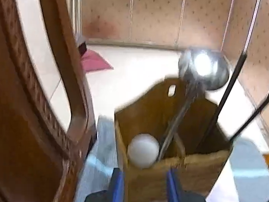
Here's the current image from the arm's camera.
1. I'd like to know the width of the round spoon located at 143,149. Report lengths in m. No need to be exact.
0.04 metres
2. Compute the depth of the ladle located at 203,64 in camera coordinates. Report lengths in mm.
273 millimetres
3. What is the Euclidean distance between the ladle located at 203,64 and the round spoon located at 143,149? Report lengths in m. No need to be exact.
0.12 metres
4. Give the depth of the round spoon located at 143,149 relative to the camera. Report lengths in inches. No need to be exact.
10 inches
